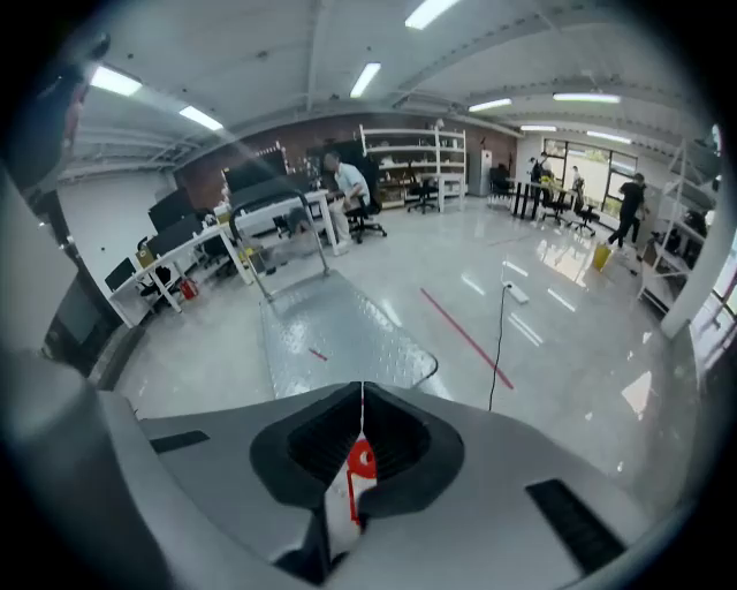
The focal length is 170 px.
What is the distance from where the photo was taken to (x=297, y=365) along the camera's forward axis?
0.707m

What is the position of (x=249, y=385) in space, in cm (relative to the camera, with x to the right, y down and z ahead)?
(-67.4, 50.1, 83.7)

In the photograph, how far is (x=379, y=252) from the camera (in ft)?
6.229

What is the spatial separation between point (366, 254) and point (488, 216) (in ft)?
8.747

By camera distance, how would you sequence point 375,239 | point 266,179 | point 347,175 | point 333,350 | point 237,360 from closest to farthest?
1. point 333,350
2. point 237,360
3. point 266,179
4. point 347,175
5. point 375,239

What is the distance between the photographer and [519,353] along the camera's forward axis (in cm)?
74.8

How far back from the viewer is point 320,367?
2.267 feet

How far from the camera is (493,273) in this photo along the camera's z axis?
1325mm

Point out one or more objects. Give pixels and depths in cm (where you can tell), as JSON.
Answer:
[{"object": "cart", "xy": [335, 327], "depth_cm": 85.9}, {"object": "red cap", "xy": [359, 461]}]

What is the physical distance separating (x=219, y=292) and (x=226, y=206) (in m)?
1.084

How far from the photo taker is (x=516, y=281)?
3.924 ft

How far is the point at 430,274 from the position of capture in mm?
1427

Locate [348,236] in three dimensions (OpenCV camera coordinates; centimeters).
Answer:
(-22.9, -80.7, 218.3)

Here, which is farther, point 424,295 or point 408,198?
point 408,198

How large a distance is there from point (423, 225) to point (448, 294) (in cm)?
172.0

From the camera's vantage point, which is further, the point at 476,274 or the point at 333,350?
the point at 476,274

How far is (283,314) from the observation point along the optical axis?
100.0 centimetres

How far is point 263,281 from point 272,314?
103.1 centimetres
